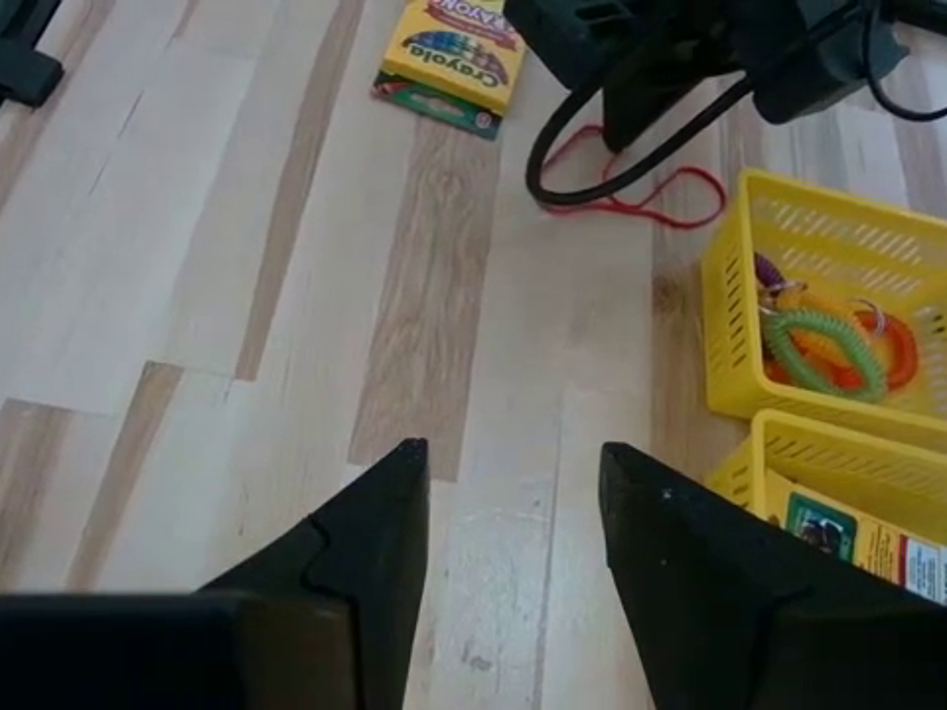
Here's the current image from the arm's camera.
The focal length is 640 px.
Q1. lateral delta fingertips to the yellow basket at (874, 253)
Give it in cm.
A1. Right: 20.4cm.

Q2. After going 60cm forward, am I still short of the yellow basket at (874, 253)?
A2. No.

